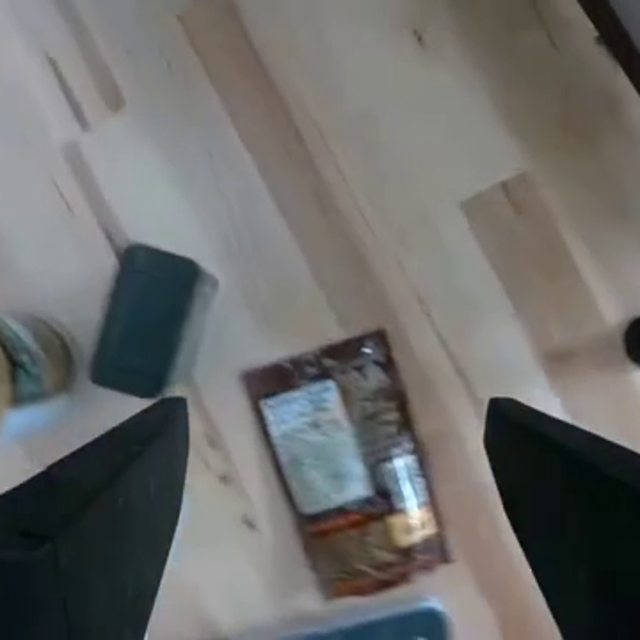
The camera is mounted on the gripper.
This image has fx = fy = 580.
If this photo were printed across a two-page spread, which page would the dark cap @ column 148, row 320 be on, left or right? Left.
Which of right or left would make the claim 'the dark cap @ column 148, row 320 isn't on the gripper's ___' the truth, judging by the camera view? Right.
